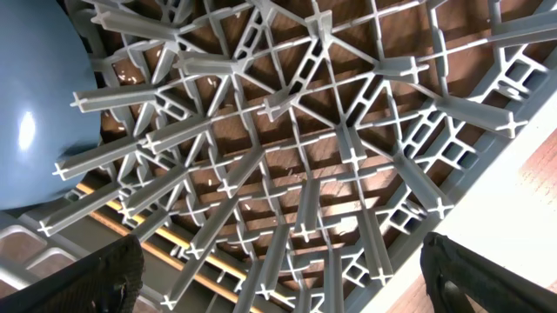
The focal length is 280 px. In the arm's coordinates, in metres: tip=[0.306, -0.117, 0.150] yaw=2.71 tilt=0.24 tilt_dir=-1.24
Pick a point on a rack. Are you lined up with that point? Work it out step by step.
Rack: pixel (305, 209)
Where the gripper would land: (307, 151)
Gap right in the image ≈ 0.002 m
Gap up in the image ≈ -0.035 m
Image right, in the arm's axes = (cos(yaw), sin(yaw)) = (cos(2.71), sin(2.71)) = (-0.908, 0.418)
Image up, in the arm's axes = (-sin(yaw), cos(yaw)) = (-0.418, -0.908)
Move = gap right × image right + gap up × image up = 0.002 × (-0.908, 0.418) + (-0.035) × (-0.418, -0.908) = (0.013, 0.033) m
New position = tip + move = (0.306, -0.117) + (0.013, 0.033) = (0.319, -0.084) m
Distance to move = √(0.013² + 0.033²) = 0.035 m
Lined up (within 0.02 m)? 0.035 ≥ 0.02, so no
